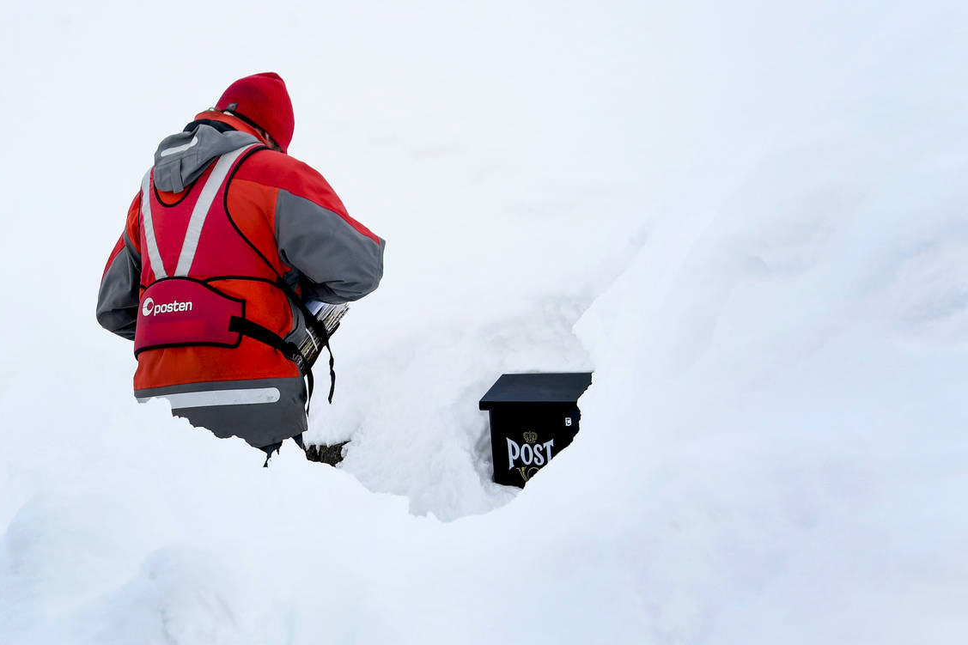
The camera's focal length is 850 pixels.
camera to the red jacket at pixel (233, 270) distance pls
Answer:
Roughly 189 centimeters.
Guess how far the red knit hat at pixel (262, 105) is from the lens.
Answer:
Roughly 217 centimeters.
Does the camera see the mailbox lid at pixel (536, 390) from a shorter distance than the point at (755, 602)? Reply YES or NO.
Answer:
NO.
